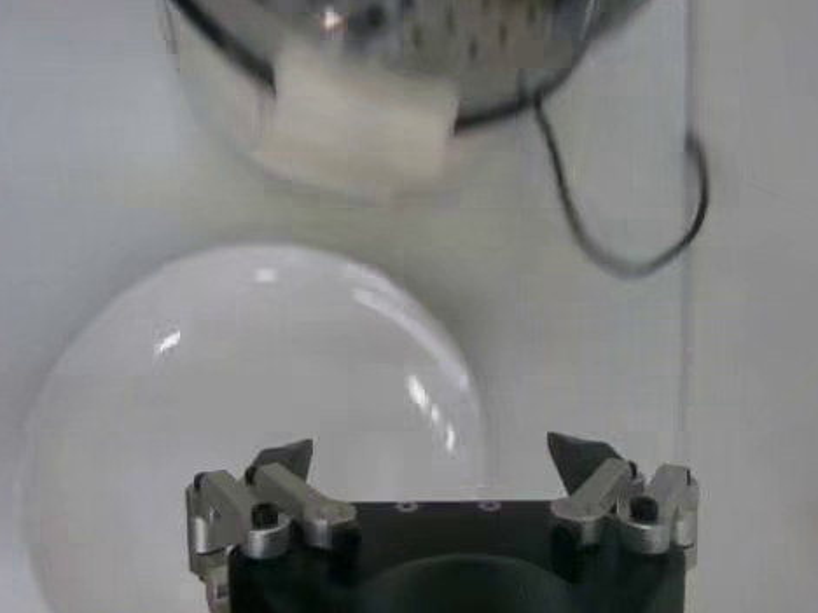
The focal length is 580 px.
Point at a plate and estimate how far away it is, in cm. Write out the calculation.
Location: (266, 346)
Edge pixels: (22, 526), (438, 323)
Size in pixels = sqrt((438 - 22)**2 + (526 - 323)**2) = 463 px
Actual size ~ 30.3 cm
Distance from the camera = focal length * actual size / size in pixels = 580 * 30.3 / 463 = 38.0 cm
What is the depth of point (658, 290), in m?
0.523
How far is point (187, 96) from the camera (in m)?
0.431
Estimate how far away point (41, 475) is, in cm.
36.1
